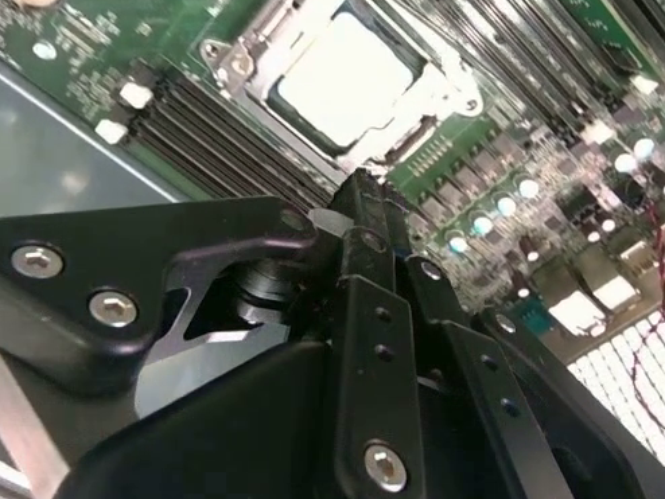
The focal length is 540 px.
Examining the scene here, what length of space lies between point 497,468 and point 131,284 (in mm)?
56

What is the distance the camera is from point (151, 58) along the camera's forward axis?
0.707 ft

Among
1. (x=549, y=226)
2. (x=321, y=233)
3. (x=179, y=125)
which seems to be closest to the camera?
(x=321, y=233)

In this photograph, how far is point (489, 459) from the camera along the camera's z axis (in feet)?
0.244

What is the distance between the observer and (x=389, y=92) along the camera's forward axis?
21.2cm

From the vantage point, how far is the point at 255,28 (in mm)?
202

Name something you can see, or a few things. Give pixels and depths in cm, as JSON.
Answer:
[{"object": "cpu cover", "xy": [241, 59], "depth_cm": 21.0}]

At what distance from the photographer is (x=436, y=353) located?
0.100 m

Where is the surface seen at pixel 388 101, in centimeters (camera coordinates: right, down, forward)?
(2.3, -6.0, 21.5)

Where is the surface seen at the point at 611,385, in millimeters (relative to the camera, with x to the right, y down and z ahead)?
(120, 58, 230)

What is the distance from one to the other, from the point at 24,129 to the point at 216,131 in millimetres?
74

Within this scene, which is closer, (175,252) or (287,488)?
(287,488)

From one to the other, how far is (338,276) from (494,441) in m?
0.044

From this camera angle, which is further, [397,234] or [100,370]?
[397,234]

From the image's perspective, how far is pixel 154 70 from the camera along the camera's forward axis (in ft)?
0.673

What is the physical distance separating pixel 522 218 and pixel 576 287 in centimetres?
3.9

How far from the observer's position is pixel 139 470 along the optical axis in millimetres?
56

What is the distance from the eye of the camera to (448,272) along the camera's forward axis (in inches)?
10.64
